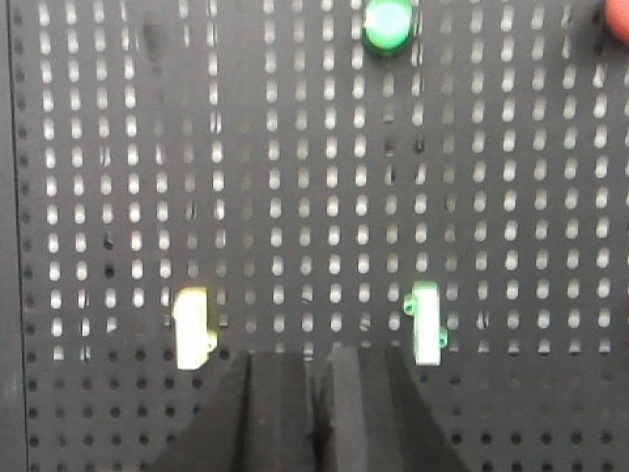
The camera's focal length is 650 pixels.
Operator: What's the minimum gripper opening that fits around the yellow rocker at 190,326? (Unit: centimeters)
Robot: approx. 1.8 centimeters
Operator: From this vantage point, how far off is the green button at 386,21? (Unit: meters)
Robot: approx. 0.330 meters
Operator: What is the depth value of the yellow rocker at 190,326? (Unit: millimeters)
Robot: approx. 346 millimeters
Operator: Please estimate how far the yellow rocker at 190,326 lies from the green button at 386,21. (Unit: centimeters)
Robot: approx. 18.9 centimeters
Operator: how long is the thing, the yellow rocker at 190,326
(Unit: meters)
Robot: approx. 0.044 meters
